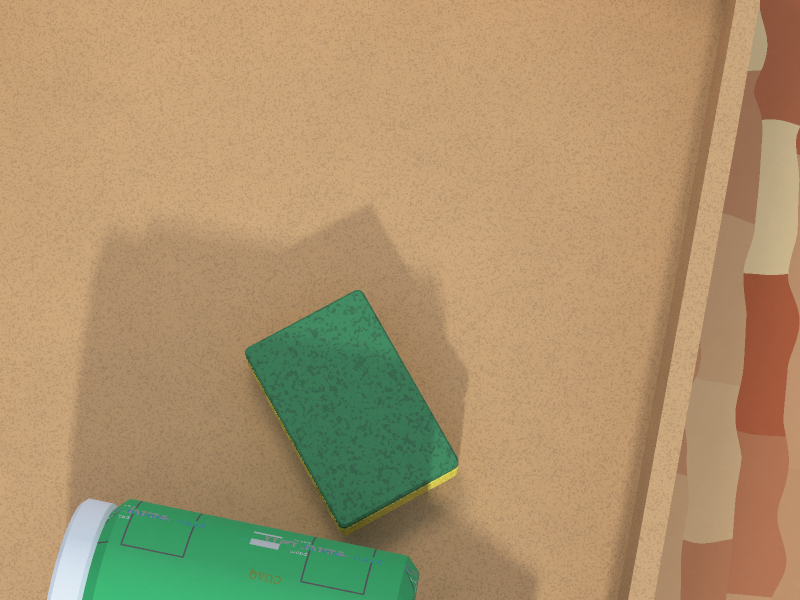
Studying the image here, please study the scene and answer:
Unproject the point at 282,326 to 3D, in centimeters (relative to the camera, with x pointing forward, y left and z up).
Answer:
(106.6, 5.6, -1.3)

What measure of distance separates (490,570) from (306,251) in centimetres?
17.6

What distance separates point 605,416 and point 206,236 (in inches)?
8.23

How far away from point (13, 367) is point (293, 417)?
0.458 feet

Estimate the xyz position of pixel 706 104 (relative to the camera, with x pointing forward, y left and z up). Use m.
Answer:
(1.095, -0.150, 0.095)

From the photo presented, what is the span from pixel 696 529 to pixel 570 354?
0.10 m

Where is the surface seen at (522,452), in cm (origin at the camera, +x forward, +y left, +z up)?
(104.9, -5.7, -7.1)

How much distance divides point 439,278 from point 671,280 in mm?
111

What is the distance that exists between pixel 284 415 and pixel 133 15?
0.734ft

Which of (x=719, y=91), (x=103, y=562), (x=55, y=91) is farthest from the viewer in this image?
(x=55, y=91)

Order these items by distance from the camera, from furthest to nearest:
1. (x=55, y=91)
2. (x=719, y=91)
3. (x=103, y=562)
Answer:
(x=55, y=91) > (x=719, y=91) > (x=103, y=562)

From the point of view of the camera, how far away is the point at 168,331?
41.94 inches

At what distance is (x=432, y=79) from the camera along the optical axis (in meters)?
1.10

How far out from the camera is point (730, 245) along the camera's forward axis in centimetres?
107.9

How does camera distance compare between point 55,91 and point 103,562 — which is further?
point 55,91

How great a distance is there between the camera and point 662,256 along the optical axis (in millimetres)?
1074

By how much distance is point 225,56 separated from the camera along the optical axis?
3.617 ft

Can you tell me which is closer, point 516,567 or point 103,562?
point 103,562

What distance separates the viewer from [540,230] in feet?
3.54

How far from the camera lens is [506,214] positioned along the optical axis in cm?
108.0

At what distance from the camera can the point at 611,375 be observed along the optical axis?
41.68 inches

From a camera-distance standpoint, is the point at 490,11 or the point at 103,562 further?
the point at 490,11

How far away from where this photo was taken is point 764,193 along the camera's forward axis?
1.09m
